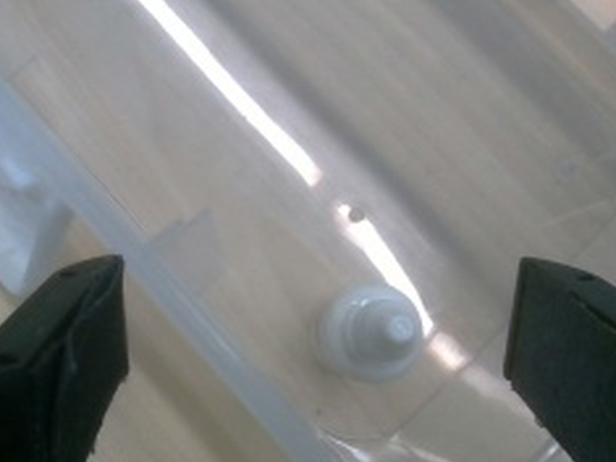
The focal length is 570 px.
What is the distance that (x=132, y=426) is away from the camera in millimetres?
212

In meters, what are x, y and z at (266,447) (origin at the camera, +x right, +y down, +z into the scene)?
(-0.016, 0.083, 0.216)

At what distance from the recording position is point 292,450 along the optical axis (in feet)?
0.71

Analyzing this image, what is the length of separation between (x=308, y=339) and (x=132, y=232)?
83 millimetres

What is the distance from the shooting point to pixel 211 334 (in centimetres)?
22.2

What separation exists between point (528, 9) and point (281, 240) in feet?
0.50

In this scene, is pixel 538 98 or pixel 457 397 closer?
pixel 457 397

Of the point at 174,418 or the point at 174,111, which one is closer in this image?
the point at 174,418

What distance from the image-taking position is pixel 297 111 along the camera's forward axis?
9.60 inches

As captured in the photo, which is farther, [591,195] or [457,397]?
[591,195]

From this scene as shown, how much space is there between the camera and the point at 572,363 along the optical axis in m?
0.09

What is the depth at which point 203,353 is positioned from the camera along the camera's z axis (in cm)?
22.0

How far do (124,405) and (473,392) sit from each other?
137 millimetres

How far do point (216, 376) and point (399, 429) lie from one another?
74 millimetres

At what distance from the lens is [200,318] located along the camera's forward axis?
223 mm

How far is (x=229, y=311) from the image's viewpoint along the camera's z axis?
0.737 feet

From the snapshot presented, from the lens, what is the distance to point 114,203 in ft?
0.75

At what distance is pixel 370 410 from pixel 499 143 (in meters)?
0.12

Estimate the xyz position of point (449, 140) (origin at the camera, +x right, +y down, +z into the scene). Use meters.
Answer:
(0.059, -0.038, 0.248)

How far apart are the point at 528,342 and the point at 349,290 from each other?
13.4cm

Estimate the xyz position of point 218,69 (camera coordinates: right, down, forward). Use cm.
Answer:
(-3.9, -6.9, 24.4)
